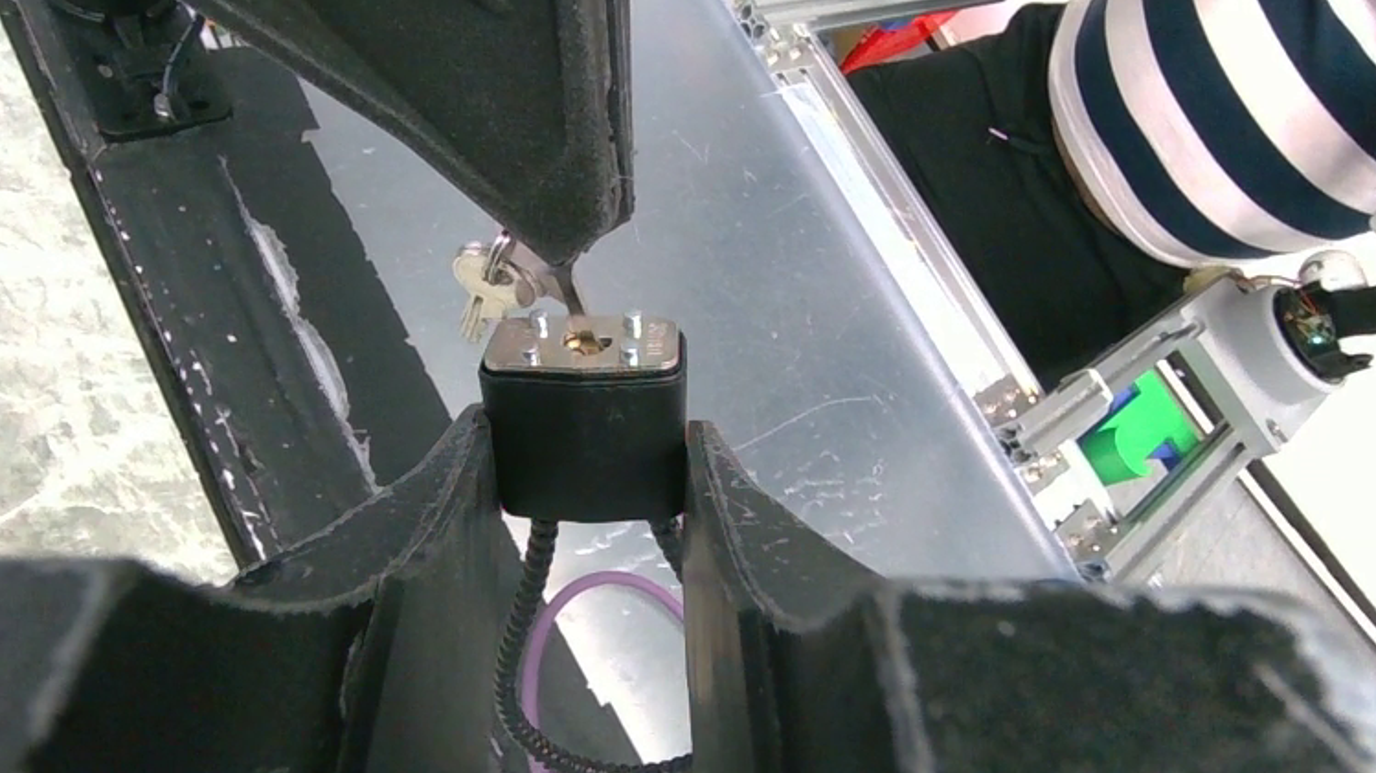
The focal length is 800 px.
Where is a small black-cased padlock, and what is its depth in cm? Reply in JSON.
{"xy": [583, 388], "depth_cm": 12.4}
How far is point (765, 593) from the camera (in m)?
0.07
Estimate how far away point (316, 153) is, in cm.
47.8
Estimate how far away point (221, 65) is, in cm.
47.5
